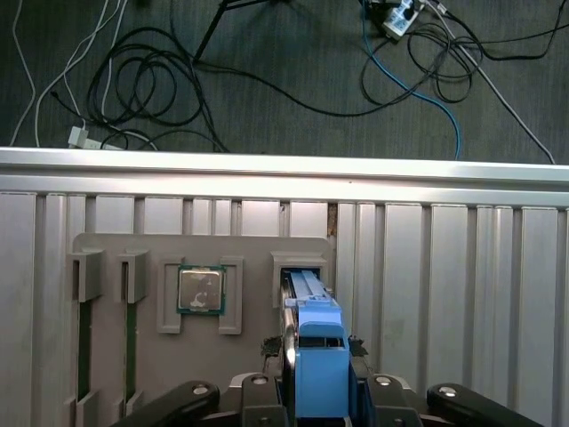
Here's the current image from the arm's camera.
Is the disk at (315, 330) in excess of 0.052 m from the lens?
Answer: Yes
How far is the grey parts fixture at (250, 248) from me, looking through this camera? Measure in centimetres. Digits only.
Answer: 28
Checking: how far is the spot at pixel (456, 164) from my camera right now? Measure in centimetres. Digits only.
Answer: 29
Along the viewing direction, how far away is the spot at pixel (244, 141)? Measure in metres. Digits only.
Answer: 1.11
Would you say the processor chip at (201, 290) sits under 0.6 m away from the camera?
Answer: Yes
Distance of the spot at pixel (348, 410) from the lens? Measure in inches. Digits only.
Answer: 5
